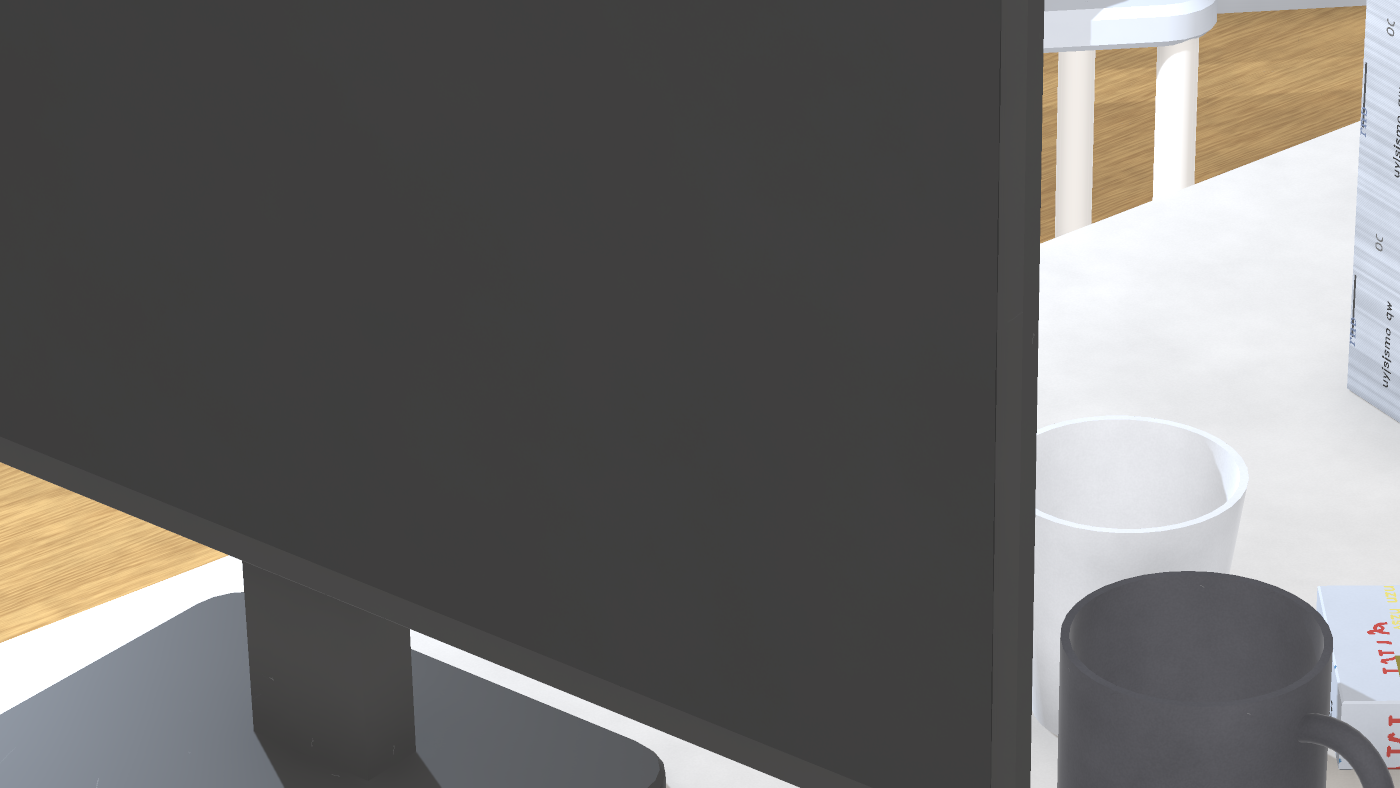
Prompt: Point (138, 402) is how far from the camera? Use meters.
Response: Looking through the camera, point (138, 402) is about 1.7 metres away.

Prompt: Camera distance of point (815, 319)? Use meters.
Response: The distance from the camera to point (815, 319) comes out to 1.4 metres.

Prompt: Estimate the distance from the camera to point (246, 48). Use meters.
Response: In camera coordinates, point (246, 48) has a depth of 1.6 metres.

